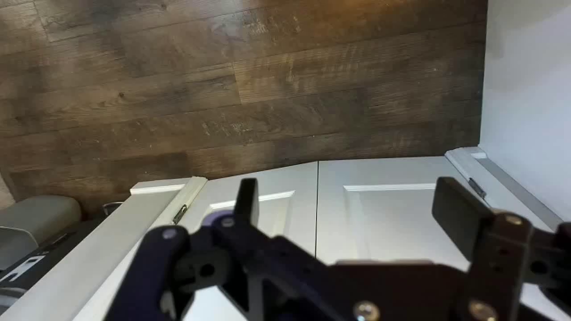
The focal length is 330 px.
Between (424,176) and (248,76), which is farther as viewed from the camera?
(248,76)

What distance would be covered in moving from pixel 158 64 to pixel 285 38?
1.518 ft

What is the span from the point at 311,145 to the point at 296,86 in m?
0.225

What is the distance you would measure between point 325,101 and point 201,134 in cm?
48.3

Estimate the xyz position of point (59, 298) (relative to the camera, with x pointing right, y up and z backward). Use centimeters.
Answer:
(-54.6, -32.9, -78.5)

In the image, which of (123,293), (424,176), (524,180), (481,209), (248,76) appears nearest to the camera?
(123,293)

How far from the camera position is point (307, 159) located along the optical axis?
4.094ft

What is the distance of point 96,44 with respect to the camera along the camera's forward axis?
1.155 m

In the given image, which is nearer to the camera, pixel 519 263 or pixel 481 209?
pixel 519 263

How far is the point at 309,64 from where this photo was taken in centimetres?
111.3

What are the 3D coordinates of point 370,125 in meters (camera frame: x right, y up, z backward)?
(0.295, 0.131, -1.172)

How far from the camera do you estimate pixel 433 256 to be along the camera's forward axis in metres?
0.706

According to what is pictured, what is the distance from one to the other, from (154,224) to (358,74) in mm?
826

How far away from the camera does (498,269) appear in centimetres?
8.6

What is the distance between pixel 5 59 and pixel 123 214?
0.739 meters

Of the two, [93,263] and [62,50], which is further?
[62,50]

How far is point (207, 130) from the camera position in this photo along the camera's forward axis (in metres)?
1.243

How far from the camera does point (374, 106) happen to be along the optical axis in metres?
1.145

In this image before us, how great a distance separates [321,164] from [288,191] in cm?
20.1

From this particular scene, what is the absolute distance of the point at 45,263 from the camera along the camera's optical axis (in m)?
0.966

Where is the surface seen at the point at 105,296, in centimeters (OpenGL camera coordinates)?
(-42.3, -31.4, -76.1)

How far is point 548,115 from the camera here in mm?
773

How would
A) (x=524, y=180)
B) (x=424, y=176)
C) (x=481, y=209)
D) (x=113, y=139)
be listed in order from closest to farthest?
(x=481, y=209) → (x=524, y=180) → (x=424, y=176) → (x=113, y=139)
